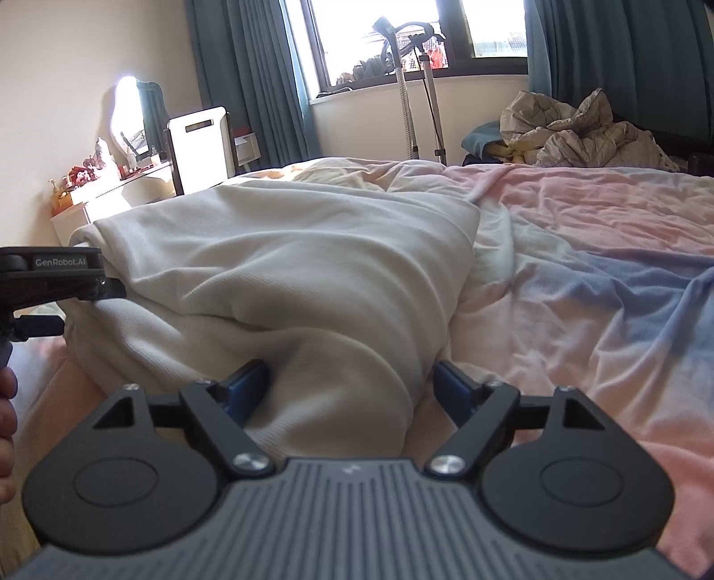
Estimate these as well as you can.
The direct distance between the garment steamer stand at (430, 89) and the surface at (86, 298) works out to 1.31 m.
The direct distance between the surface at (576, 249) and the surface at (287, 541) works out to 0.34 m.
The direct distance between the surface at (417, 24) and the surface at (375, 29) works out to 0.21 m.
The direct distance between the surface at (393, 334) and the surface at (485, 109) works out to 1.63 m.
In camera coordinates, the surface at (417, 24) has a depth of 0.94 m.
Between the garment steamer stand at (430, 89) and the surface at (287, 541), the one closer to the camera is the surface at (287, 541).
From the viewpoint of this photo, the surface at (576, 249) is 0.27 m away.
The range offset of the surface at (485, 109) beyond the surface at (375, 29) is 0.29 m.
